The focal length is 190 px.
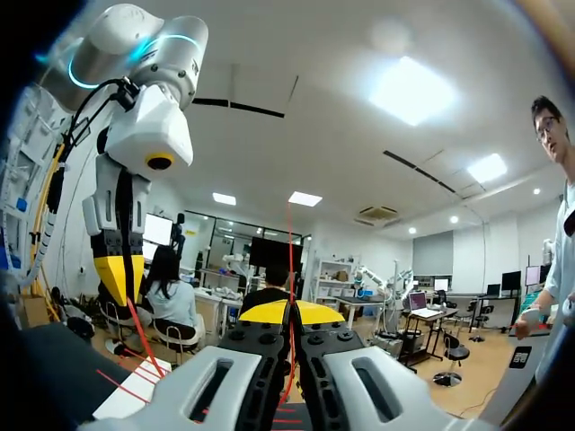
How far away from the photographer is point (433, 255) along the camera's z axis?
438.7 cm

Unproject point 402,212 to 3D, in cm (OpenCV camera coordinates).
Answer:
(241.1, -15.4, 362.0)

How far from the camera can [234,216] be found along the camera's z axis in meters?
5.82

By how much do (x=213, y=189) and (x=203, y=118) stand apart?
2.49 m

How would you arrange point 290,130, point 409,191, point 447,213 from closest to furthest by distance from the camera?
point 290,130 < point 409,191 < point 447,213

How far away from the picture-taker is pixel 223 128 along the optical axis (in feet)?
6.81

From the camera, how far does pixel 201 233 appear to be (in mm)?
5457

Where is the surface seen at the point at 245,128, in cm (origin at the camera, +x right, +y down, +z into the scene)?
(-55.6, -108.7, 204.4)

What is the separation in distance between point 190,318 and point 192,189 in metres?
4.07

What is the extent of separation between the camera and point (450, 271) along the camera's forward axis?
3.68m

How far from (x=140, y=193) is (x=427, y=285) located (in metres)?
6.33

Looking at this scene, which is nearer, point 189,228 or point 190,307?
point 190,307

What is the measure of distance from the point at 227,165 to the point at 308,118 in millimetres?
1770

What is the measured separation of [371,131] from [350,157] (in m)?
0.57

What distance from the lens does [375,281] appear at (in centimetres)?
243.8

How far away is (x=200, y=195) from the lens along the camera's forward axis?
4.70 metres

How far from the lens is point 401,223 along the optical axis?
422.2 centimetres

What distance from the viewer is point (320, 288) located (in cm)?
449.6

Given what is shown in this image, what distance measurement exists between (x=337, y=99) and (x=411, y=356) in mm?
3193

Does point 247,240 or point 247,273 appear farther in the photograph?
point 247,240

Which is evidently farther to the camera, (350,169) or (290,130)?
(350,169)

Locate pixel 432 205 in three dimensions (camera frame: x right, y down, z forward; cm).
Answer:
(278.3, -28.3, 299.4)

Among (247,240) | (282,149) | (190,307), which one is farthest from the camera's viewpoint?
(247,240)
